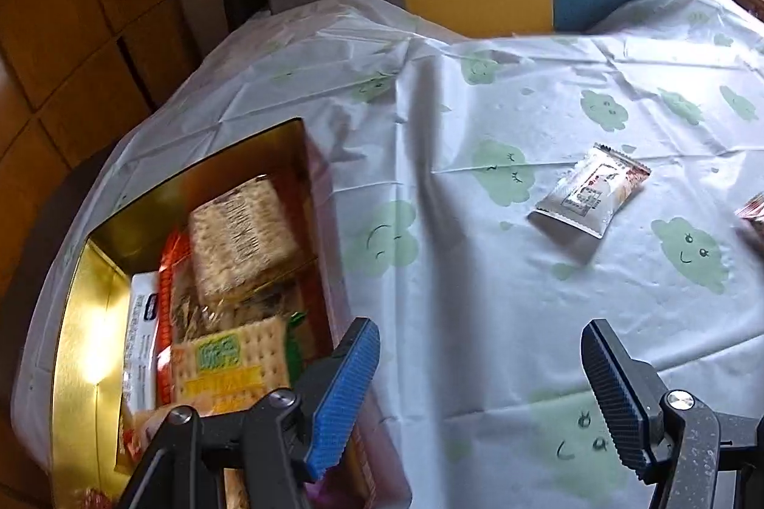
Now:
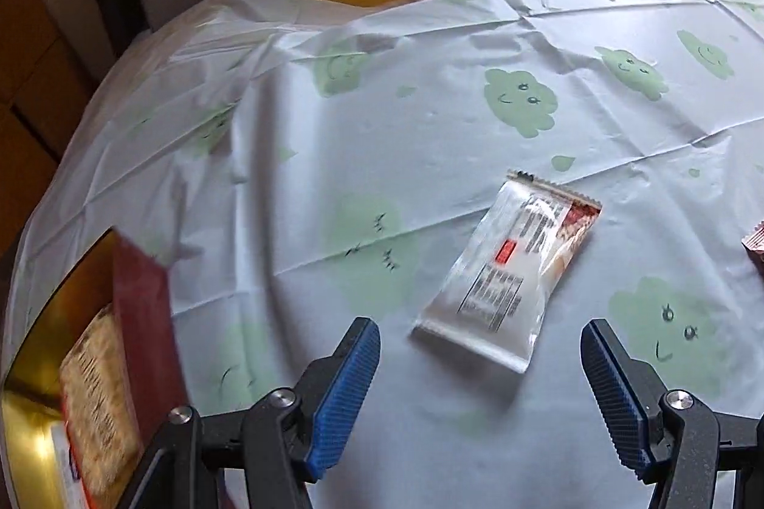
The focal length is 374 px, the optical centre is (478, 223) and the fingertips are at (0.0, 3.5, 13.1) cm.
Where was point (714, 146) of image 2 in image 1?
[732, 157]
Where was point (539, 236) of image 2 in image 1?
[612, 175]
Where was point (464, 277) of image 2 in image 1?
[566, 188]
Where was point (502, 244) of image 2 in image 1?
[590, 176]
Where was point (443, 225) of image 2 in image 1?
[552, 165]
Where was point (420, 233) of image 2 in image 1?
[537, 167]
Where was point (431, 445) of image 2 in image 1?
[534, 281]
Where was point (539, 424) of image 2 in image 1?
[604, 279]
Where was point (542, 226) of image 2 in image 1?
[614, 172]
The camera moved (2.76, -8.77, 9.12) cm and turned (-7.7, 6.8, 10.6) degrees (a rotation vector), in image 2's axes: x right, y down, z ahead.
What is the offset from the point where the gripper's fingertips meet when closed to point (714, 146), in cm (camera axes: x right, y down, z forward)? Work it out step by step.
Same point in image 1: (732, 157)
Lens distortion: too large to triangulate
Estimated depth: about 20.4 cm
Right of the camera: about 15.3 cm
Down from the camera: about -5.0 cm
From the fingertips = (right, down, depth) - fingertips = (15.3, -5.0, 20.4) - (0.0, 3.5, 13.1) = (15.3, -8.5, 7.3) cm
Between the fingers? no
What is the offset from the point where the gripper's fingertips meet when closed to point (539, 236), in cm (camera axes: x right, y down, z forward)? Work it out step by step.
Same point in image 1: (612, 175)
Lens distortion: small
With the camera's turn undone = (612, 175) rotated by (7.7, -6.8, -10.6) degrees = (552, 105)
Parallax in y = 105 - 236 = -131 px
Pixels from centre = 105 - 223 = -118 px
Depth = (focal length * move down - pixels from centre * move ahead) / parallax = (374 * (-8.77) - (-118) * 9.12) / (-131) = (-3279.98 - (-1076.16)) / (-131) = -2203.82 / (-131) = 16.8 cm
Right of the camera = (x - centre x) * depth / focal length = (539 - 478) * 16.8 / 374 = 2.7 cm
Down from the camera = (y - centre y) * depth / focal length = (236 - 223) * 16.8 / 374 = 0.6 cm
From the fingertips = (right, down, depth) - fingertips = (2.7, 0.6, 16.8) - (0.0, 3.5, 13.1) = (2.7, -2.9, 3.7) cm
Between the fingers? no
